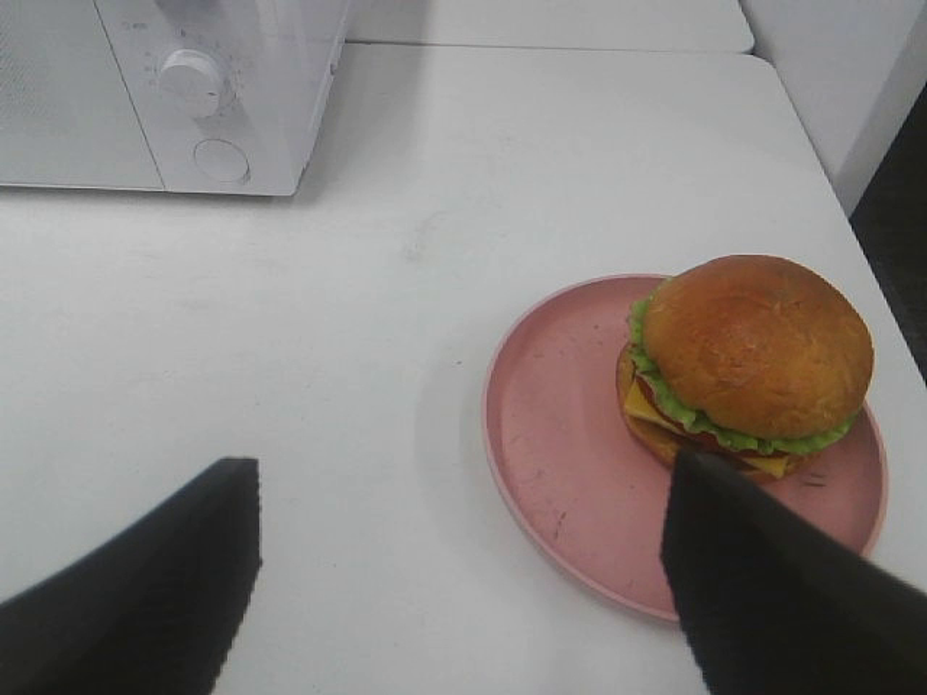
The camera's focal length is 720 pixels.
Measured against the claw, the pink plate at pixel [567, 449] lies right.
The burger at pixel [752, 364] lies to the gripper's right.
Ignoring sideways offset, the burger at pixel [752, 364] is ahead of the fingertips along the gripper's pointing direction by 19 cm.
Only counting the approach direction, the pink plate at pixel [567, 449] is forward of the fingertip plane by 24 cm.
